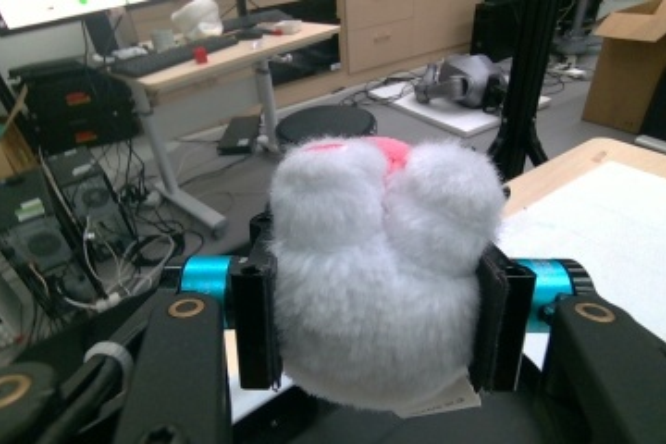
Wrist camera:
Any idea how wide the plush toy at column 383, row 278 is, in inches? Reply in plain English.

Measured across, the plush toy at column 383, row 278 comes to 1.6 inches.

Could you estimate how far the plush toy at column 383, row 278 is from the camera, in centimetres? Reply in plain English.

Measured from the camera, the plush toy at column 383, row 278 is 7.7 centimetres away.

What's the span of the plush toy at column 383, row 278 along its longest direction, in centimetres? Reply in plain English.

The real-world length of the plush toy at column 383, row 278 comes to approximately 5.8 centimetres.

